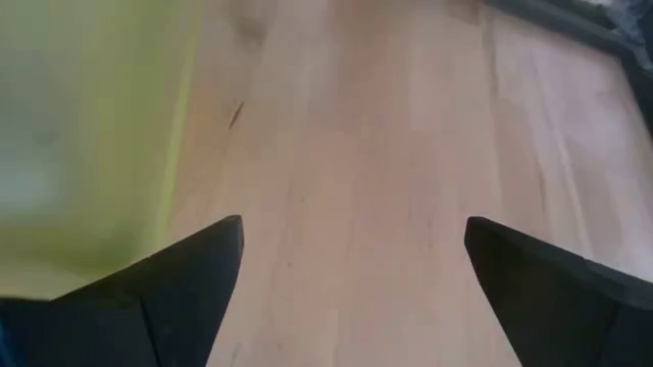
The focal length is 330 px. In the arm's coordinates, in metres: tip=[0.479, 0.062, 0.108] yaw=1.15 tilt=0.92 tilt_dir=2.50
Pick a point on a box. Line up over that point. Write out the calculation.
Box: at (83, 133)
Going straight down, the gripper lands at: (290, 301)
Error right in the image ≈ -0.141 m
Error up in the image ≈ 0.092 m
Image right, in the arm's axes = (cos(yaw), sin(yaw)) = (cos(1.15), sin(1.15)) = (0.408, 0.913)
Image up, in the arm's axes = (-sin(yaw), cos(yaw)) = (-0.913, 0.408)
Move = error right × image right + error up × image up = -0.141 × (0.408, 0.913) + 0.092 × (-0.913, 0.408) = (-0.142, -0.091) m
Target = tip + move = (0.479, 0.062) + (-0.142, -0.091) = (0.337, -0.029) m
Distance to move = √((-0.142)² + (-0.091)²) = 0.169 m
Lined up already (within 0.02 m)? 0.169 ≥ 0.02, so no
